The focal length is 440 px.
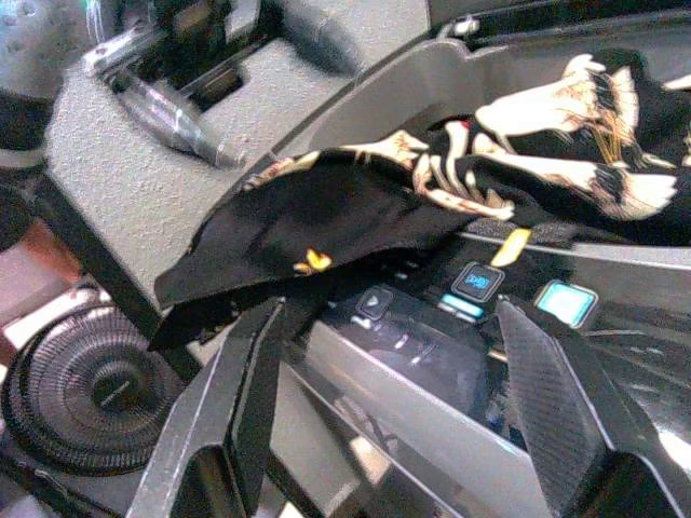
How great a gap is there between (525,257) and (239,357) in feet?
0.528

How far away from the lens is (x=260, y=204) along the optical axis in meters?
0.298

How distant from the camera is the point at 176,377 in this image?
865 mm

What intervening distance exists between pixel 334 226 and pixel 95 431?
801 mm

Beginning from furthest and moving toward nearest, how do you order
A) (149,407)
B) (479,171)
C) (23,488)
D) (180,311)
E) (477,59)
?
1. (149,407)
2. (23,488)
3. (477,59)
4. (180,311)
5. (479,171)

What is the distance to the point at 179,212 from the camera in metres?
0.599

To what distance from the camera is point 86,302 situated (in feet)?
2.503

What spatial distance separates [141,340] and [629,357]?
2.718 feet

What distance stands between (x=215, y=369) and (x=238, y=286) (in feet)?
0.586

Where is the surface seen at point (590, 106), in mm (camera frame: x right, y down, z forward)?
(130, -80, 230)

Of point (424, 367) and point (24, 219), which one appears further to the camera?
point (24, 219)

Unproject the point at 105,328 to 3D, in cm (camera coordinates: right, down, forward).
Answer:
(-43.5, 13.1, 78.0)

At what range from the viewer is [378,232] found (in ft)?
0.795

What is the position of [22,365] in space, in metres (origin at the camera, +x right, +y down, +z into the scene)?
(-0.546, 0.184, 0.727)

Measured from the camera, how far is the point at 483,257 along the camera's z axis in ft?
0.711

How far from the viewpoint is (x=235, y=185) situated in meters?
0.451

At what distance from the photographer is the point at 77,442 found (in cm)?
79.7

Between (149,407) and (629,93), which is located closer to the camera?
(629,93)

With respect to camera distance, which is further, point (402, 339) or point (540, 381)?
point (402, 339)

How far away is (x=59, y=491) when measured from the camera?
2.489 ft

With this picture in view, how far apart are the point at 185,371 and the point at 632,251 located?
698 millimetres

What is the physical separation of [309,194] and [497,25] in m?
0.335

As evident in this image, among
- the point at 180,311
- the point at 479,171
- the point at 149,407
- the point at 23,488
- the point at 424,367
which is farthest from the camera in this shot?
the point at 149,407
